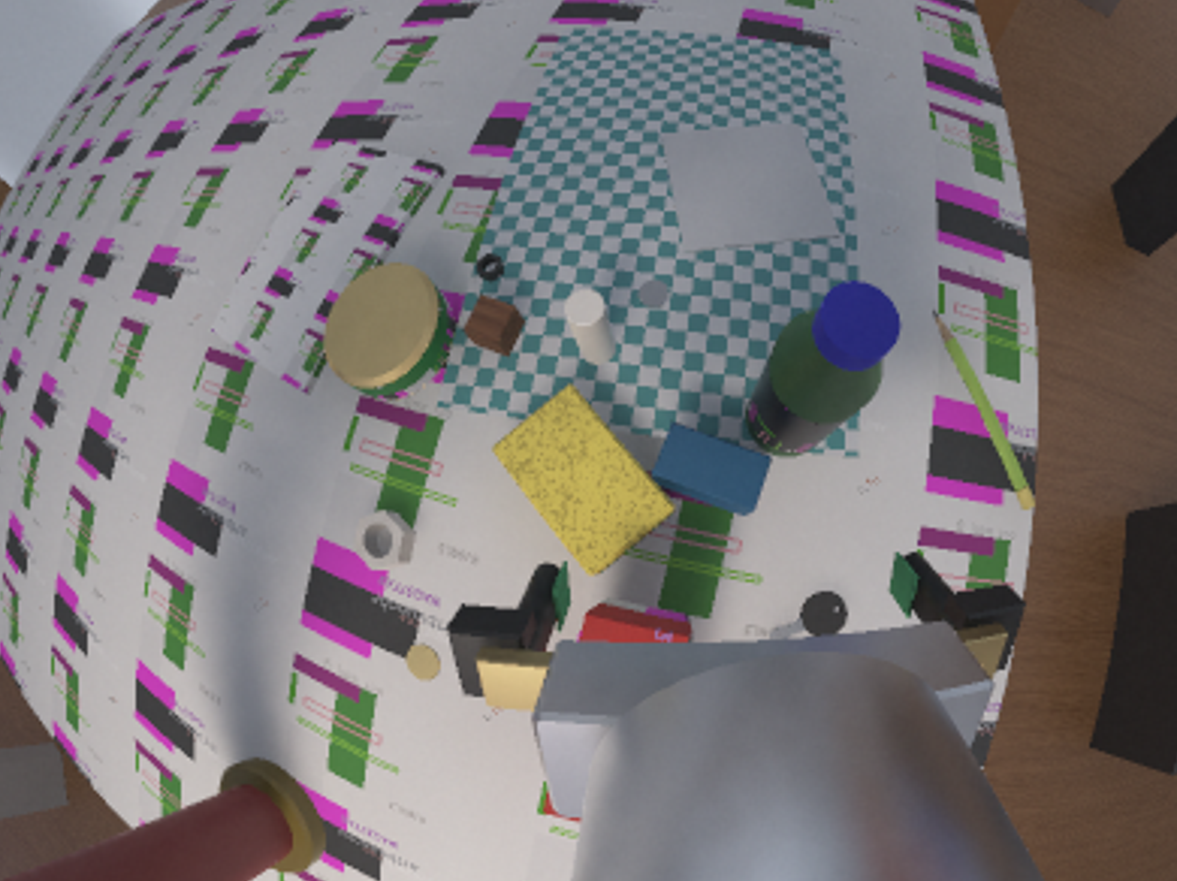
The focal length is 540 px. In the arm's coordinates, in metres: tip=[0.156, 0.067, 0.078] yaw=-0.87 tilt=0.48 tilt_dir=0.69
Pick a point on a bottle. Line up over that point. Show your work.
Bottle: pixel (822, 372)
Where the gripper would land: (708, 569)
Error right in the image ≈ 0.038 m
Error up in the image ≈ 0.074 m
Image right, in the arm's axes = (cos(yaw), sin(yaw)) = (cos(-0.87), sin(-0.87)) = (0.645, -0.764)
Image up, in the arm's axes = (-sin(yaw), cos(yaw)) = (0.764, 0.645)
Move = error right × image right + error up × image up = 0.038 × (0.645, -0.764) + 0.074 × (0.764, 0.645) = (0.081, 0.019) m
New position = tip + move = (0.156, 0.067) + (0.081, 0.019) = (0.237, 0.086) m
Length of the move = √(0.081² + 0.019²) = 0.083 m
Already lined up (within 0.02 m)? 0.083 ≥ 0.02, so no
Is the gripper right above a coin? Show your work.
Coin: pixel (653, 294)
Where the gripper would land: (708, 569)
Error right in the image ≈ -0.030 m
Error up in the image ≈ 0.166 m
Image right, in the arm's axes = (cos(yaw), sin(yaw)) = (cos(-0.87), sin(-0.87)) = (0.645, -0.764)
Image up, in the arm's axes = (-sin(yaw), cos(yaw)) = (0.764, 0.645)
Move = error right × image right + error up × image up = -0.030 × (0.645, -0.764) + 0.166 × (0.764, 0.645) = (0.107, 0.130) m
New position = tip + move = (0.156, 0.067) + (0.107, 0.130) = (0.263, 0.197) m
Length of the move = √(0.107² + 0.130²) = 0.168 m
Lined up (within 0.02 m)? 0.168 ≥ 0.02, so no
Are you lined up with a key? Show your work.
Key: pixel (816, 617)
Where the gripper would land: (708, 569)
Error right in the image ≈ 0.060 m
Error up in the image ≈ -0.030 m
Image right, in the arm's axes = (cos(yaw), sin(yaw)) = (cos(-0.87), sin(-0.87)) = (0.645, -0.764)
Image up, in the arm's axes = (-sin(yaw), cos(yaw)) = (0.764, 0.645)
Move = error right × image right + error up × image up = 0.060 × (0.645, -0.764) + (-0.030) × (0.764, 0.645) = (0.016, -0.065) m
New position = tip + move = (0.156, 0.067) + (0.016, -0.065) = (0.172, 0.002) m
Length of the move = √(0.016² + (-0.065)²) = 0.067 m
Lined up (within 0.02 m)? 0.067 ≥ 0.02, so no
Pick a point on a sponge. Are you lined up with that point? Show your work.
Sponge: pixel (583, 481)
Where the gripper would land: (708, 569)
Error right in the image ≈ -0.066 m
Error up in the image ≈ 0.046 m
Image right, in the arm's axes = (cos(yaw), sin(yaw)) = (cos(-0.87), sin(-0.87)) = (0.645, -0.764)
Image up, in the arm's axes = (-sin(yaw), cos(yaw)) = (0.764, 0.645)
Move = error right × image right + error up × image up = -0.066 × (0.645, -0.764) + 0.046 × (0.764, 0.645) = (-0.007, 0.080) m
New position = tip + move = (0.156, 0.067) + (-0.007, 0.080) = (0.149, 0.147) m
Length of the move = √((-0.007)² + 0.080²) = 0.080 m
Lined up (within 0.02 m)? 0.080 ≥ 0.02, so no
